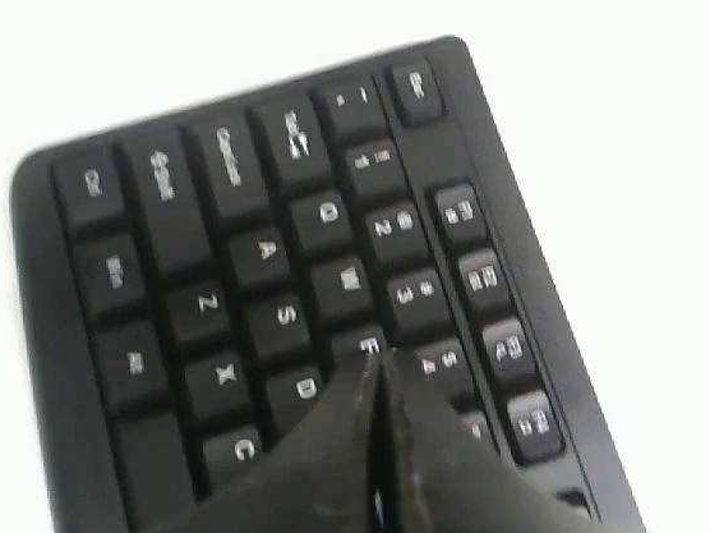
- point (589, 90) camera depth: 20.1 centimetres
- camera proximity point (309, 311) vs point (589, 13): point (309, 311)
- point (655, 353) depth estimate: 18.8 centimetres
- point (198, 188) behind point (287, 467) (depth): 9.8 centimetres
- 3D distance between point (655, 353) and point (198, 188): 14.2 centimetres
